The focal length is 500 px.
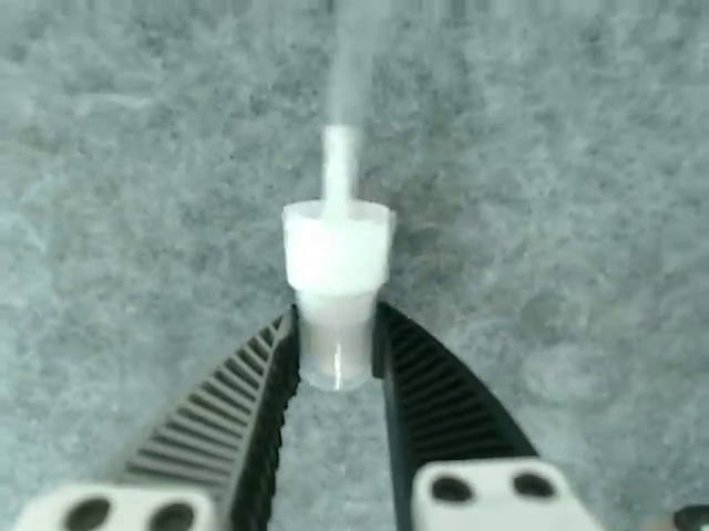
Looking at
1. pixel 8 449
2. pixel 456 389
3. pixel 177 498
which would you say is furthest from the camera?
pixel 8 449

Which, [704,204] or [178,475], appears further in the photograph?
[704,204]

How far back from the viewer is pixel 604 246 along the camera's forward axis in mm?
125

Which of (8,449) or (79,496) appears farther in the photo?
(8,449)

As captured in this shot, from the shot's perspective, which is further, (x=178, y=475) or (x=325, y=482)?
(x=325, y=482)

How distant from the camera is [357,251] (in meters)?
0.105

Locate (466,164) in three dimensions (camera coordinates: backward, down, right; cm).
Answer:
(-11.8, -2.5, 2.7)

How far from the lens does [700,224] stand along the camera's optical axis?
12.5 cm

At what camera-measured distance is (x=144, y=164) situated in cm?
11.6

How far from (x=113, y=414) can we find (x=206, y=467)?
64 millimetres

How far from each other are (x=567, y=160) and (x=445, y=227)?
32 millimetres

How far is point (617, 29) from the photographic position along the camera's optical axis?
0.366 feet

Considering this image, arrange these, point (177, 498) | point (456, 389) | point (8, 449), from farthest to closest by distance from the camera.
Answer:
point (8, 449)
point (456, 389)
point (177, 498)

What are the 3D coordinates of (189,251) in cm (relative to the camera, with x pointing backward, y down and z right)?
(-12.2, -0.4, -4.0)

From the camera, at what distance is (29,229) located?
0.118 meters

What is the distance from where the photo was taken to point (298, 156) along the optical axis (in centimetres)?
11.7

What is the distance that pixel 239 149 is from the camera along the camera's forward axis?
116 mm

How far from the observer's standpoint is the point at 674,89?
0.116 m

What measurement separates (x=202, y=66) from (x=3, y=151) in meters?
0.049

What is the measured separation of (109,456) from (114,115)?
0.291 feet

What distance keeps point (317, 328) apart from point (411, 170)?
0.142 feet

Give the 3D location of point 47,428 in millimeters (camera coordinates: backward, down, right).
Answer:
(-132, 42, -81)

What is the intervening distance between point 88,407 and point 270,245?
0.065 metres
